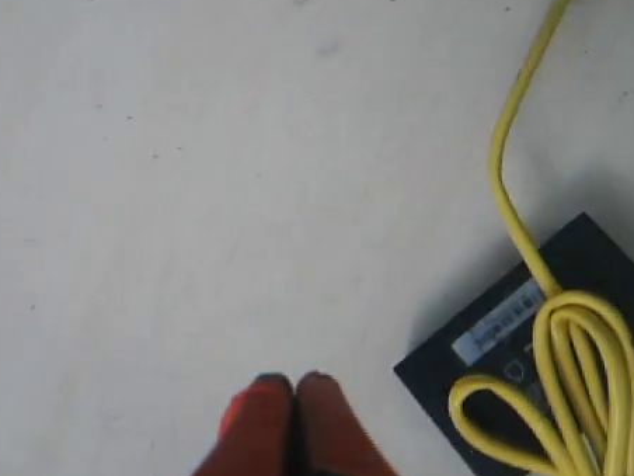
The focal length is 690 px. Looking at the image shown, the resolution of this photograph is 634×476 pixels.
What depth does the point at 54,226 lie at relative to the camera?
1.040 feet

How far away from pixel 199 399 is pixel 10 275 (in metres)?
0.113

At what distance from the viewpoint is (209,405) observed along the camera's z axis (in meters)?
0.283

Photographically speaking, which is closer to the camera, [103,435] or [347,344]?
[347,344]

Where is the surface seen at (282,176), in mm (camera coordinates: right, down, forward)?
(-14, -26, 288)

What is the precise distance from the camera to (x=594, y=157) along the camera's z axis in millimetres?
254

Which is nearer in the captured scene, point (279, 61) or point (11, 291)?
point (279, 61)

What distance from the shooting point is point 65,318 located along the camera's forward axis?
0.309 meters

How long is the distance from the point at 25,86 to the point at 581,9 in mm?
249

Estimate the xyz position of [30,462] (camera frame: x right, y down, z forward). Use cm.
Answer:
(-12.7, 10.0, 30.4)

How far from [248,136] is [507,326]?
133 mm

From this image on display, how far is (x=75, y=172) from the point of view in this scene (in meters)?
0.317

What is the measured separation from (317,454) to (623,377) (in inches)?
6.10

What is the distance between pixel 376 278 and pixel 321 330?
0.030 metres

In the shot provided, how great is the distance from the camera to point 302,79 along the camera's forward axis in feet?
0.955

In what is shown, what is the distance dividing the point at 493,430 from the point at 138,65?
0.713ft

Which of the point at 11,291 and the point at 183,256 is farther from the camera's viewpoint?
the point at 11,291

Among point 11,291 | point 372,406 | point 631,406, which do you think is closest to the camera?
point 631,406

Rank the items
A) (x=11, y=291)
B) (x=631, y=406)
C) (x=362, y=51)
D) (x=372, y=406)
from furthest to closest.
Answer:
(x=11, y=291) → (x=362, y=51) → (x=372, y=406) → (x=631, y=406)

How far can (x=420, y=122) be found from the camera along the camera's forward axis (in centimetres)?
27.4

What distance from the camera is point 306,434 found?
9.4 cm

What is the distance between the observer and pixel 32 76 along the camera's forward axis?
33.2 cm

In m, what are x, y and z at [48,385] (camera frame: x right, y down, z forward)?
(-0.120, 0.066, 0.306)
